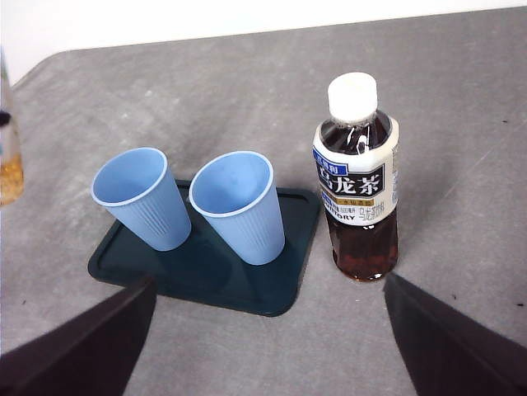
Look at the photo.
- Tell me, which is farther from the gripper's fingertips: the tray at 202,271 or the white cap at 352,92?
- the tray
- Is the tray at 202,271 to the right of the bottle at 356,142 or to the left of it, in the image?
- left
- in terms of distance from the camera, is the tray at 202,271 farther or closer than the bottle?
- farther
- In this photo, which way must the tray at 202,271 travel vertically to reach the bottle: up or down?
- up
